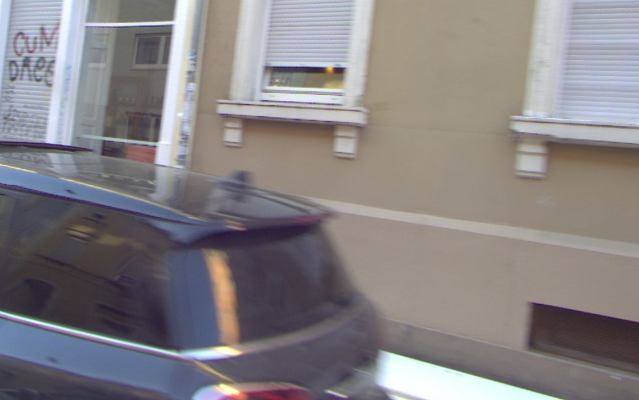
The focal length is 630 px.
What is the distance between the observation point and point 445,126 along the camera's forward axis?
17.2 ft

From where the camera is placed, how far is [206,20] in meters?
6.11

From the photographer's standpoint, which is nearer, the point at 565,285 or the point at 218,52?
the point at 565,285

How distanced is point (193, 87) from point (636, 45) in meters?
3.63

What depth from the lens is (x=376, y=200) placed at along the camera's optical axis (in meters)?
5.44

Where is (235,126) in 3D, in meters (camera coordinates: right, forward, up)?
(-0.81, 5.93, 0.67)

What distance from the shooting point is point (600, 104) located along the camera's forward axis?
502 cm

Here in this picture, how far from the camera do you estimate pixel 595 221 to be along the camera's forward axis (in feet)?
15.9

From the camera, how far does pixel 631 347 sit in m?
4.79

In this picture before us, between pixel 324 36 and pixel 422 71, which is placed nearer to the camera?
pixel 422 71

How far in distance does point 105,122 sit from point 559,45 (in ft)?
17.0

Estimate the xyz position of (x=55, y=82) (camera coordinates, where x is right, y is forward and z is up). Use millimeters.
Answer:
(-3072, 6925, 1319)

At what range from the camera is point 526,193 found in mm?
5021

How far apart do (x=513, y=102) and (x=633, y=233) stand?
3.87 ft

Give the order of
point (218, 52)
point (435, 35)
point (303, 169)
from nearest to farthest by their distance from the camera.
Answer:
point (435, 35), point (303, 169), point (218, 52)

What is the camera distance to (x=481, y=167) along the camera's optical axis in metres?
5.13

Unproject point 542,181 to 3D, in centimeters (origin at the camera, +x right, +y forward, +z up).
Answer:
(160, 497, 14)

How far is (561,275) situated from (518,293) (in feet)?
1.03

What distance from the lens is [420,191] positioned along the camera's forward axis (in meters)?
5.30

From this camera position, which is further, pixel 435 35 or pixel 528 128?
pixel 435 35

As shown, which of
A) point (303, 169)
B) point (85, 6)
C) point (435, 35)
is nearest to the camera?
point (435, 35)

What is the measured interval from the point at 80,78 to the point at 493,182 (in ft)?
15.6

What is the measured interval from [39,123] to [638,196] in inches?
240
